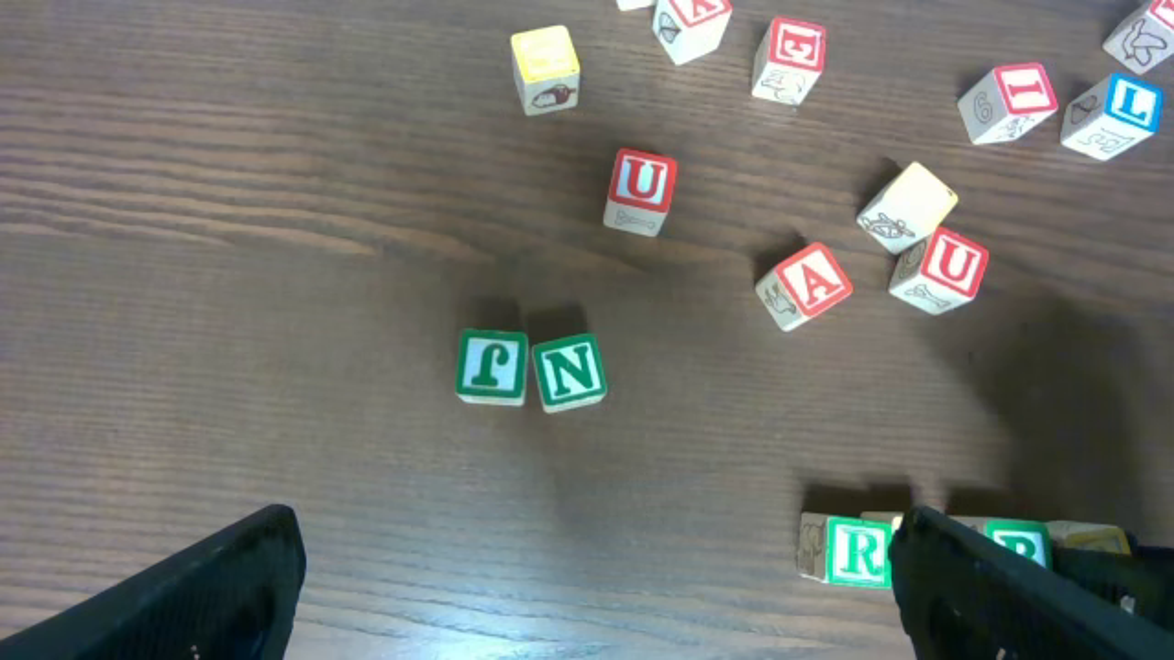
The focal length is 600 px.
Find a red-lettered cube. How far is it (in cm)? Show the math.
Position in the image: (804, 285)
Opposite edges: (769, 309), (837, 265)
Size in the image = sqrt((837 - 769)^2 + (309 - 265)^2) = 81 px
Real size ≈ 3.8 cm
Distance from the camera = focal length * real size / size in the image = 600 * 3.8 / 81 = 28.1 cm
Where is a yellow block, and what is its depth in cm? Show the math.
Position in the image: (543, 48)
Opposite edges: (517, 60), (573, 48)
Size in the image = sqrt((573 - 517)^2 + (60 - 48)^2) = 57 px
Real size ≈ 2.9 cm
Distance from the camera = focal length * real size / size in the image = 600 * 2.9 / 57 = 30.5 cm
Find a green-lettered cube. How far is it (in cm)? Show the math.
Position in the image: (496, 351)
Opposite edges: (489, 404), (494, 333)
Size in the image = sqrt((494 - 489)^2 + (404 - 333)^2) = 71 px
Real size ≈ 3.2 cm
Distance from the camera = focal length * real size / size in the image = 600 * 3.2 / 71 = 27.0 cm
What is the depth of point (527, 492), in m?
0.284
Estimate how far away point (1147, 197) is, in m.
0.347
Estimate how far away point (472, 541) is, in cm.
27.8
